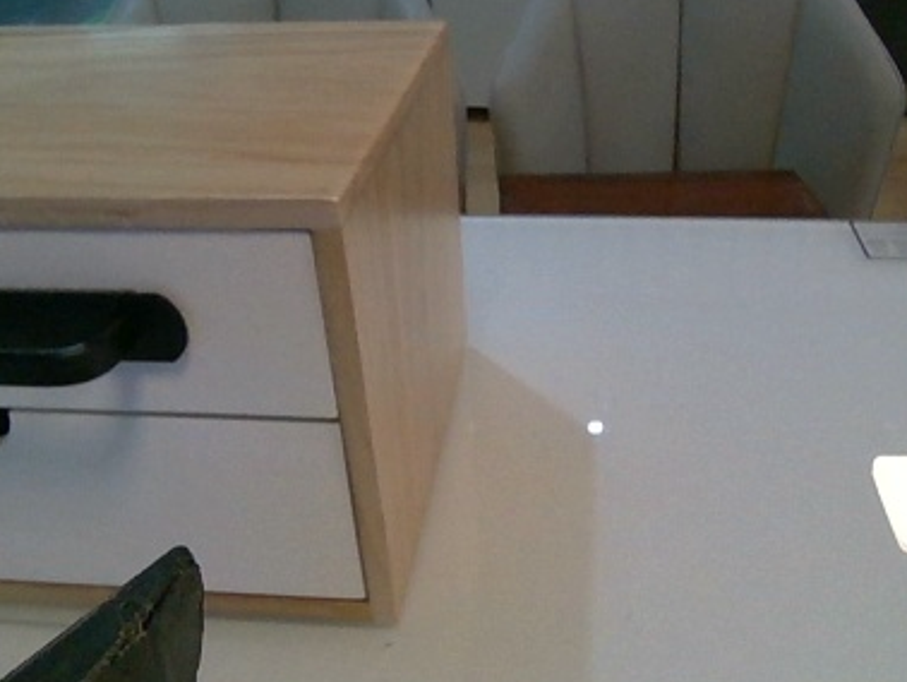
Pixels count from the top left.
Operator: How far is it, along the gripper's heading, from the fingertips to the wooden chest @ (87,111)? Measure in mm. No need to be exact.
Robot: 350 mm
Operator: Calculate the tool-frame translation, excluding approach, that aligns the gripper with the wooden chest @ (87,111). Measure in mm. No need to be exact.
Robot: left 201 mm; down 42 mm
